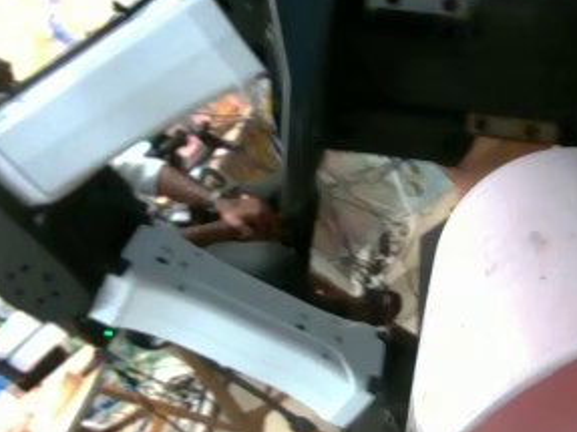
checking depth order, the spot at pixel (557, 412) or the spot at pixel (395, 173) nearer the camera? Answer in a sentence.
The spot at pixel (557, 412) is closer.
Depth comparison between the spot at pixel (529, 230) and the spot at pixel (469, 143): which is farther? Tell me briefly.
the spot at pixel (469, 143)
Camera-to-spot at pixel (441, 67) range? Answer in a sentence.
Its depth is about 22.7 cm.
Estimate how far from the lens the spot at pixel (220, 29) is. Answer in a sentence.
I'd estimate 31.8 cm.
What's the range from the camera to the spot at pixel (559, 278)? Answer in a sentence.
It's about 7.3 cm away.
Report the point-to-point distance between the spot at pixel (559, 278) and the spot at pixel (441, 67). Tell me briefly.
Close to 16.6 cm.
